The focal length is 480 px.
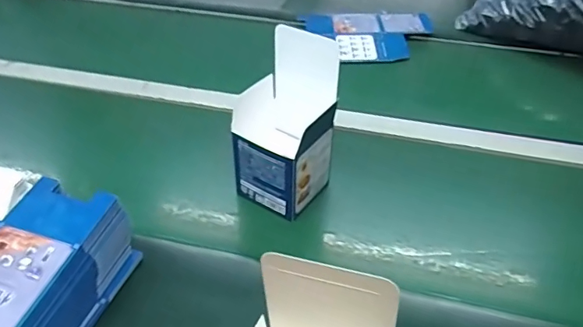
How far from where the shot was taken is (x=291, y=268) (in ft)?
0.90

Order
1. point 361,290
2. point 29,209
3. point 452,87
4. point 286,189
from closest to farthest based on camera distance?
1. point 361,290
2. point 29,209
3. point 286,189
4. point 452,87

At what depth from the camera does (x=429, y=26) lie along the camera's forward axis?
33.04 inches

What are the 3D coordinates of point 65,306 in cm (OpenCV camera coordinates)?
(-18.6, 11.8, 39.3)

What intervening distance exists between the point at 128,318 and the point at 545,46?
0.73m

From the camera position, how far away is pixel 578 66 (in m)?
0.79

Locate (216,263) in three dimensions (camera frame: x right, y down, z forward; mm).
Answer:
(-79, 105, 498)

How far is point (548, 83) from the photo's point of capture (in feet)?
2.66

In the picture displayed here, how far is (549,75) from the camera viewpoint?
2.652 feet

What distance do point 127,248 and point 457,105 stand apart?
0.54 m

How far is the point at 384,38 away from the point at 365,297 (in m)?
0.62

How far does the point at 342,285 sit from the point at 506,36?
68.5cm

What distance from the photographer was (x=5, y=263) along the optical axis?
1.251 ft

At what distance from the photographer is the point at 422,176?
0.70m

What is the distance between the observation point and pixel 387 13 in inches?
34.64

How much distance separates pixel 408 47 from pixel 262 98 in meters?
0.37

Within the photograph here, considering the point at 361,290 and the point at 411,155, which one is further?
the point at 411,155

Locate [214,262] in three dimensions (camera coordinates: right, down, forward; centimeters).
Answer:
(-8.0, 10.4, 49.7)

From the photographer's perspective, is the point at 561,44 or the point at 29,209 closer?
the point at 29,209

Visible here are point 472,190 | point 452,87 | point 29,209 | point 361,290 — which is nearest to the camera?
point 361,290

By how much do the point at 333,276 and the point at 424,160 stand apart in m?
0.46

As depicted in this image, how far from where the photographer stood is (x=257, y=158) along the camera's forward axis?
507 millimetres

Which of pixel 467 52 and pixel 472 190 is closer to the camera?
pixel 472 190
